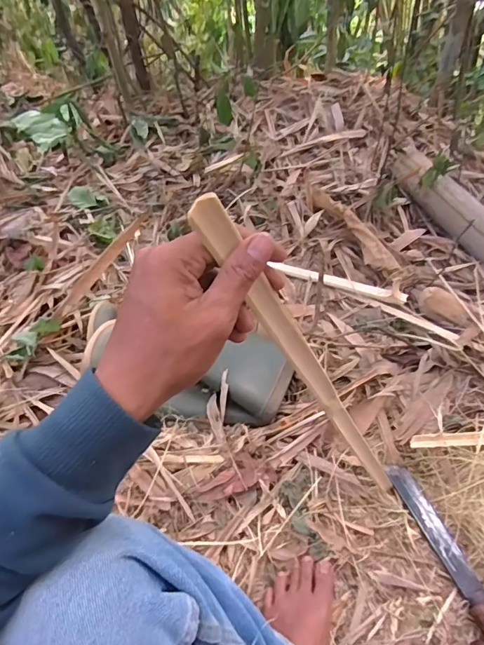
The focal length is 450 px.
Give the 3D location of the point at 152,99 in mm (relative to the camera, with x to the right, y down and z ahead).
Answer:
(-320, -798, 1601)

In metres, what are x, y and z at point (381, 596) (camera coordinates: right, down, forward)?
(0.193, 0.380, 0.619)

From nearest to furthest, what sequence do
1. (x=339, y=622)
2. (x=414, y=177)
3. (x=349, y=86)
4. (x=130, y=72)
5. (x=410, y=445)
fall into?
(x=339, y=622), (x=410, y=445), (x=414, y=177), (x=349, y=86), (x=130, y=72)

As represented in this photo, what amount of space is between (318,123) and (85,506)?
1.264m

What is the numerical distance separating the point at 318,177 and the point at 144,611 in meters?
1.045

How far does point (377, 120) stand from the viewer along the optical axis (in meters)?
1.255

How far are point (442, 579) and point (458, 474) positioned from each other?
156 mm

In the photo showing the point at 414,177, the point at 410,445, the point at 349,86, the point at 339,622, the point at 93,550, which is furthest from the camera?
the point at 349,86

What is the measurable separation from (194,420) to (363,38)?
8.233ft

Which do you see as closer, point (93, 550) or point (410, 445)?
point (93, 550)

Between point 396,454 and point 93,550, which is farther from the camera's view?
point 396,454

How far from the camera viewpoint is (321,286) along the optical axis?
0.964m

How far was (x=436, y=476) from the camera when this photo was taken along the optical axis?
2.381 ft

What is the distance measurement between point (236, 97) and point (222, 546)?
1263 mm

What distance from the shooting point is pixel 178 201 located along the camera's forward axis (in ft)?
3.775

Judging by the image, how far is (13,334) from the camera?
925mm

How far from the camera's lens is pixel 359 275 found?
99.5cm

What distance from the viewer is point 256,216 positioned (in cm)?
104.9

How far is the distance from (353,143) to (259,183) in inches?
14.02

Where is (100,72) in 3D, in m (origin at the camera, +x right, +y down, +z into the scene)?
(-0.608, -1.075, 1.921)

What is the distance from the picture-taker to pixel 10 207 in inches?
49.71

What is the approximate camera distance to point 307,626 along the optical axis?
0.557 m

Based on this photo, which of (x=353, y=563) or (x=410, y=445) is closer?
(x=353, y=563)
